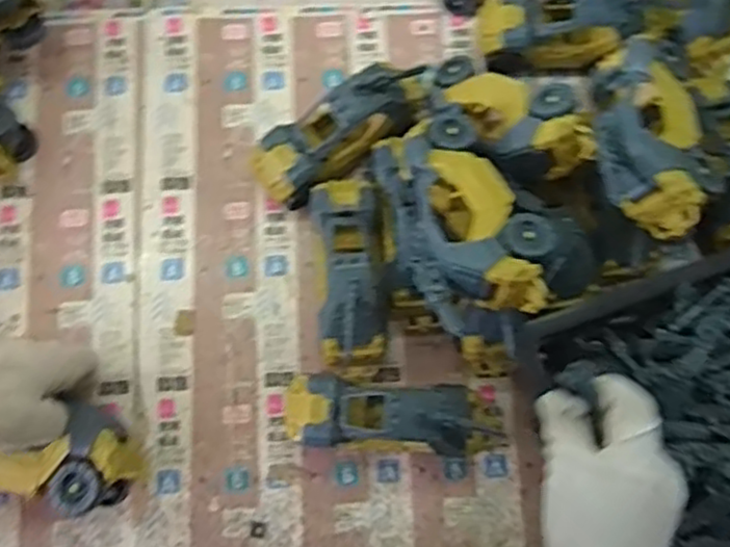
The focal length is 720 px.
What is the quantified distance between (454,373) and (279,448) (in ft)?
0.563

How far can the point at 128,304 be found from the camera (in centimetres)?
66.5

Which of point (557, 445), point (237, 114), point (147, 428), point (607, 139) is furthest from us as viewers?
point (237, 114)

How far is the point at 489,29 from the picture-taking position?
68.6 centimetres

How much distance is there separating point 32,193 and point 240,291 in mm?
221

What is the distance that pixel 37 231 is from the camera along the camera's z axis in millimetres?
676

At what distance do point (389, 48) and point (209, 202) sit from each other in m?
0.241

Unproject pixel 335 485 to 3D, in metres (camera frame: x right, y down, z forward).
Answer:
(-0.026, 0.185, 0.633)

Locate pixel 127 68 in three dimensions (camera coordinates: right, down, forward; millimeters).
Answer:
(-236, -204, 719)

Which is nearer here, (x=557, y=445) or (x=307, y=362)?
(x=557, y=445)

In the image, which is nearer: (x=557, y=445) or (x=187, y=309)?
(x=557, y=445)

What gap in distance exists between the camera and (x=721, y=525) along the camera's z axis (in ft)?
1.759

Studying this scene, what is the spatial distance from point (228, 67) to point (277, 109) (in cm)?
6.6

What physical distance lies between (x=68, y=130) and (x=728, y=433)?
0.637m

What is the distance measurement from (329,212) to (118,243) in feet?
0.683

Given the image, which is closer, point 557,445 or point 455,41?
point 557,445

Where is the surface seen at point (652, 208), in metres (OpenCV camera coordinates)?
(0.219, -0.050, 0.553)

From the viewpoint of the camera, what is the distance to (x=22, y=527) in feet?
2.028

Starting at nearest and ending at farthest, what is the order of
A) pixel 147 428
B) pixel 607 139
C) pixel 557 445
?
pixel 557 445
pixel 607 139
pixel 147 428

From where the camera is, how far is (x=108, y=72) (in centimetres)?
71.6

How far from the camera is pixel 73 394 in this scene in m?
0.588

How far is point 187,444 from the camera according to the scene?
0.634 meters

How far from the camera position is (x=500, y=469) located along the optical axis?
2.101ft
